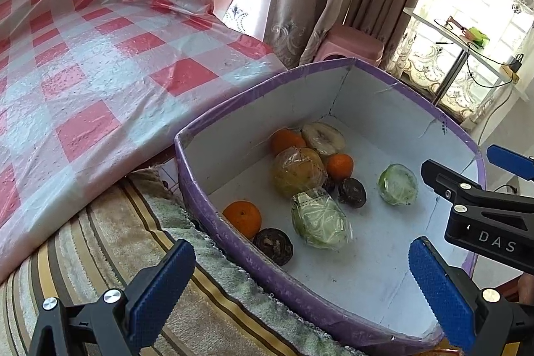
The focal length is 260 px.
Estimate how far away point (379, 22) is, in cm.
131.8
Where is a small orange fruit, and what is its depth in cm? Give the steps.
Pixel: (243, 215)
Edges: (231, 203), (259, 230)
Span in pixels = √((259 − 231)² + (230 − 203)²) = 39 px
Physical span ≈ 4.0 cm
Depth = focal length × physical span ÷ span in pixels = 260 × 4.0 ÷ 39 = 26.7 cm
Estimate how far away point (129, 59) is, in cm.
23.6
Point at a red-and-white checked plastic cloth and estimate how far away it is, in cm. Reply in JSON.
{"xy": [98, 46], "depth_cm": 24.0}
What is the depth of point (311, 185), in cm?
29.3
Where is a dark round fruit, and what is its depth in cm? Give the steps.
Pixel: (271, 241)
Edges: (260, 230), (291, 258)
Span in pixels = √((291 − 260)² + (258 − 230)²) = 42 px
Physical span ≈ 4.2 cm
Depth = focal length × physical span ÷ span in pixels = 260 × 4.2 ÷ 42 = 26.0 cm
